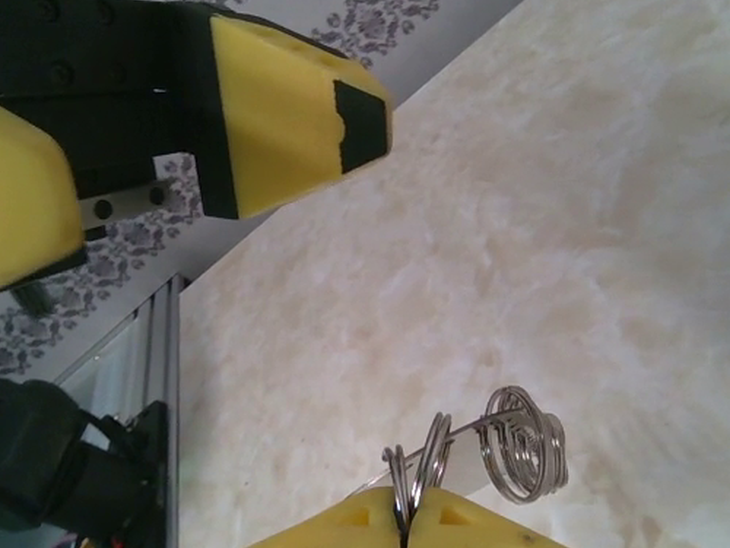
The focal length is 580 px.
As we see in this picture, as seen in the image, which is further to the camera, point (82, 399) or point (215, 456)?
point (82, 399)

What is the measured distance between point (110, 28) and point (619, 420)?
0.257m

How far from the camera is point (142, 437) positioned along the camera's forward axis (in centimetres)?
51.2

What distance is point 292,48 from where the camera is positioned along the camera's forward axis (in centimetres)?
15.8

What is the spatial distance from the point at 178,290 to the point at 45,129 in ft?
1.841

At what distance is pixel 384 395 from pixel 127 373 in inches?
14.78

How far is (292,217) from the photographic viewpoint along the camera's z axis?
62.1 centimetres

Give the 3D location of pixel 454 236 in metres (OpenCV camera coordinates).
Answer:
(0.068, -0.028, 0.432)

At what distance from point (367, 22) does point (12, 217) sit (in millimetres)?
612

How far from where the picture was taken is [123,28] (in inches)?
6.50

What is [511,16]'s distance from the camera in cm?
59.5

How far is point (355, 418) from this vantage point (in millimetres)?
379

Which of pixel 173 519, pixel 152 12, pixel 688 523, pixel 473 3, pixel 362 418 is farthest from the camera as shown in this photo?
pixel 473 3

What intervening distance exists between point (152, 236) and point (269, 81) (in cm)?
57.8

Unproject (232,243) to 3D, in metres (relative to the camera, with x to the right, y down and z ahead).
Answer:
(-0.161, -0.037, 0.719)

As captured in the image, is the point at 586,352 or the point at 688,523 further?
the point at 586,352

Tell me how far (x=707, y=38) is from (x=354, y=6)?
355 mm

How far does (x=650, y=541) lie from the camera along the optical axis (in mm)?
226

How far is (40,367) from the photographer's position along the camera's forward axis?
0.739 m

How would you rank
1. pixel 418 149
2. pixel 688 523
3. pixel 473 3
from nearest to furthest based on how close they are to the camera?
pixel 688 523 < pixel 418 149 < pixel 473 3

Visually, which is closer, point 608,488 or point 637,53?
point 608,488

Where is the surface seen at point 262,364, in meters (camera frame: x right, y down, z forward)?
(-0.086, 0.076, 0.486)

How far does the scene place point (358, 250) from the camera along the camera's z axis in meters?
0.502
